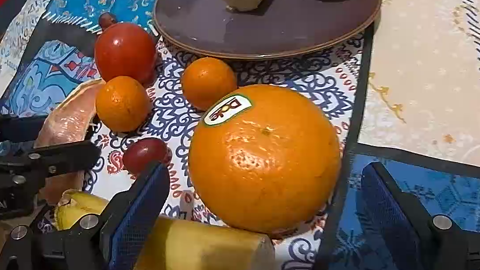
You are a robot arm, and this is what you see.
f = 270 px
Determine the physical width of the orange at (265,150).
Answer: Maybe 6.1 cm.
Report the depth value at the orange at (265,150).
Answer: The orange at (265,150) sits about 9.7 cm away.
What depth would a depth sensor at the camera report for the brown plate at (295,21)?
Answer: The camera is 20.6 cm from the brown plate at (295,21).
